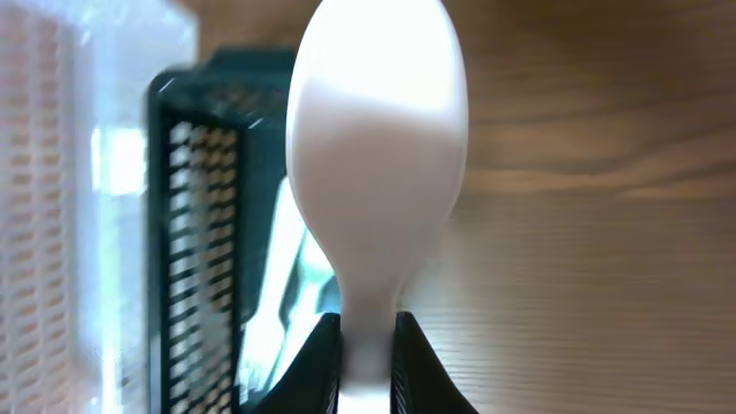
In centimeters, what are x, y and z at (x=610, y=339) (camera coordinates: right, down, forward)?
(16.3, 8.9, 24.5)

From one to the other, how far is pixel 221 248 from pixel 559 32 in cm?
25.6

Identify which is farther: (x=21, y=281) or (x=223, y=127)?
(x=21, y=281)

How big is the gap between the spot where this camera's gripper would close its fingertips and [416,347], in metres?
0.026

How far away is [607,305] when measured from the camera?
0.243m

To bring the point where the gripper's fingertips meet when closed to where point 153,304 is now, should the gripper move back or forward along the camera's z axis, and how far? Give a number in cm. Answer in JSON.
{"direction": "forward", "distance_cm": 10.1}

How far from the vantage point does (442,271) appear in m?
0.258

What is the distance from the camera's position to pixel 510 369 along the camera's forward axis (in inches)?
10.14

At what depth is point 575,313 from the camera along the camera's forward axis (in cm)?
24.7

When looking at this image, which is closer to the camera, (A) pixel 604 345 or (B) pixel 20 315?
(A) pixel 604 345

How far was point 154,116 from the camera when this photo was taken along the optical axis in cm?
18.2

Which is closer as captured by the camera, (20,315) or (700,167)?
(700,167)

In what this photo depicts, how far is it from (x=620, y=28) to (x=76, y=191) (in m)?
0.404

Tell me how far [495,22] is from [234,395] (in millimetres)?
315

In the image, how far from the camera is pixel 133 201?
0.939 feet

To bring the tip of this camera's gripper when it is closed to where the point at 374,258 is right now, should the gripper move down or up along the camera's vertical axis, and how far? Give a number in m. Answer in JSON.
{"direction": "up", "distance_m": 0.022}

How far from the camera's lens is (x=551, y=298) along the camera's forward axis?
0.815ft

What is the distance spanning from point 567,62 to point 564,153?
0.056 metres

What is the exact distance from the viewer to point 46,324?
31.3cm

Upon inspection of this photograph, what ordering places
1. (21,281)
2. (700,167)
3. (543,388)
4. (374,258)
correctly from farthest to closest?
(21,281) > (543,388) > (700,167) > (374,258)

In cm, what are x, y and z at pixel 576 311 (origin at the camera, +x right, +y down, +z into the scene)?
(14.1, 7.0, 24.7)

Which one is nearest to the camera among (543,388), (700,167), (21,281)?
(700,167)

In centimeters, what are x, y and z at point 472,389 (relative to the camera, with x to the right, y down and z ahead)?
(7.6, 13.1, 26.3)

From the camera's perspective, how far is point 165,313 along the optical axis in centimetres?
20.0

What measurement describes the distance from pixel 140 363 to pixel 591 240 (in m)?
0.351

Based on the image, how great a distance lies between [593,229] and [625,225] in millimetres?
19

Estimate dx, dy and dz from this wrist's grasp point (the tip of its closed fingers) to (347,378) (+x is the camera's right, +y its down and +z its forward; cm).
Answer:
(-0.4, 0.6, -0.6)
